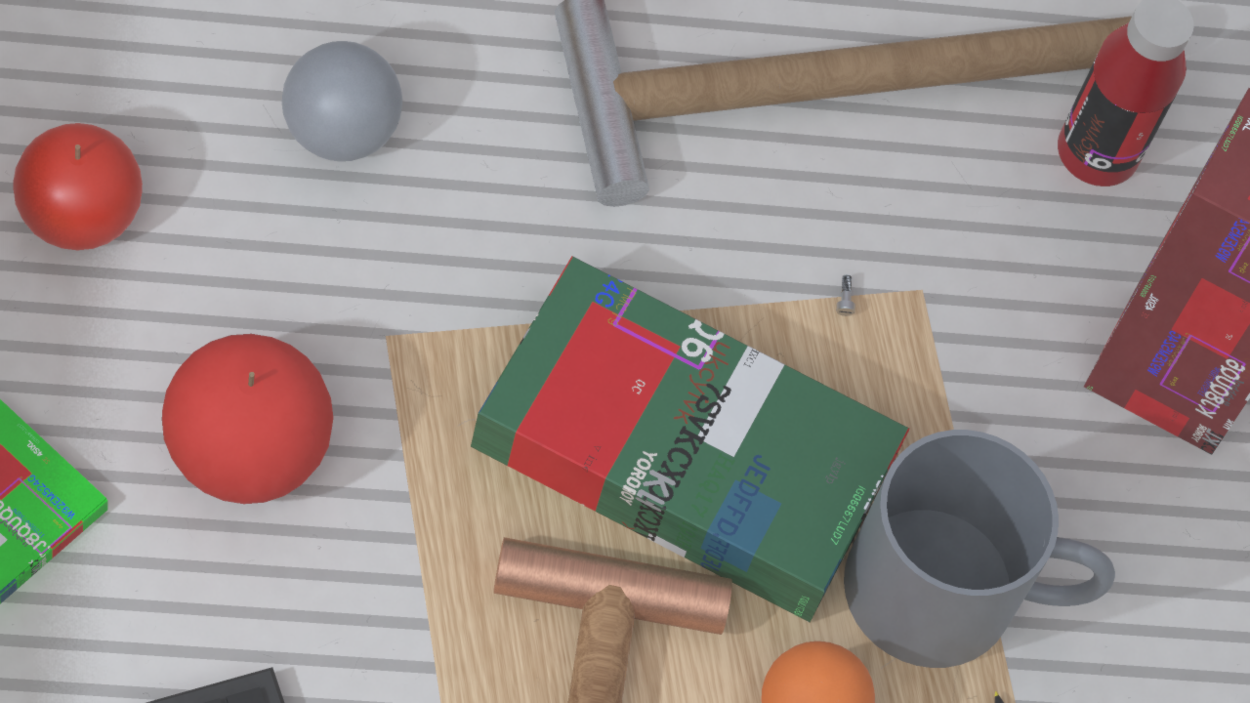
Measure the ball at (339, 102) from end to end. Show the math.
Actual size ≈ 5.9 cm
Edges: (299, 143), (384, 58)
Size in pixels = √((384 − 299)² + (143 − 58)²) = 120 px
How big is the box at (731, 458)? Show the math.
Actual size ≈ 18.5 cm
Edges: (517, 348), (859, 525)
Size in pixels = √((859 − 517)² + (525 − 348)²) = 385 px
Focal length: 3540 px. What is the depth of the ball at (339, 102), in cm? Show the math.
Distance from the camera = focal length × actual size ÷ size in pixels = 3540 × 5.9 ÷ 120 = 174.1 cm
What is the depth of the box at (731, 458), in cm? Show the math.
Distance from the camera = focal length × actual size ÷ size in pixels = 3540 × 18.5 ÷ 385 = 170.1 cm
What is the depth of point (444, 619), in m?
1.672
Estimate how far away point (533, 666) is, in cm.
166.8
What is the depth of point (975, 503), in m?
1.710
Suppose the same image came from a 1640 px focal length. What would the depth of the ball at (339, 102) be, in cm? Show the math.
Distance from the camera = focal length × actual size ÷ size in pixels = 1640 × 5.9 ÷ 120 = 80.6 cm
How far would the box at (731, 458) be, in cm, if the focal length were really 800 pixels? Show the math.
Distance from the camera = focal length × actual size ÷ size in pixels = 800 × 18.5 ÷ 385 = 38.4 cm
